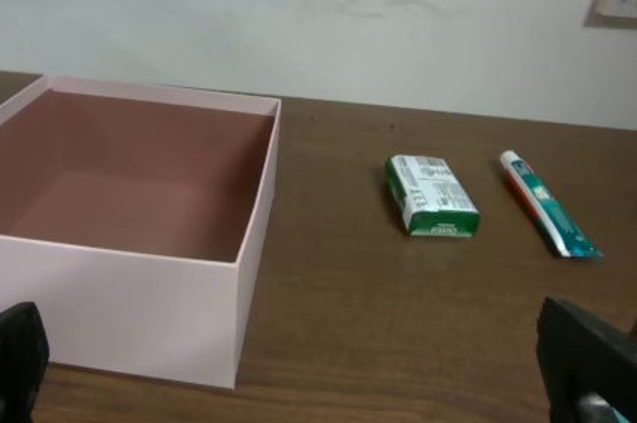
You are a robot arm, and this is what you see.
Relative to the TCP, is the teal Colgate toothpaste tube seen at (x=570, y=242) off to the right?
yes
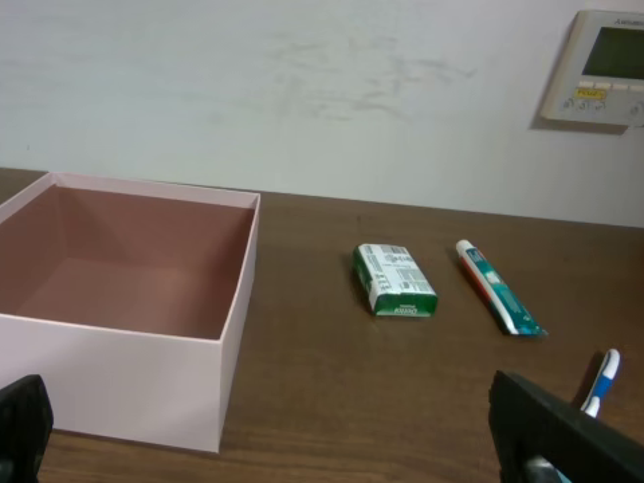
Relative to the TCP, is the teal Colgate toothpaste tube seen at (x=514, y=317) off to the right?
yes
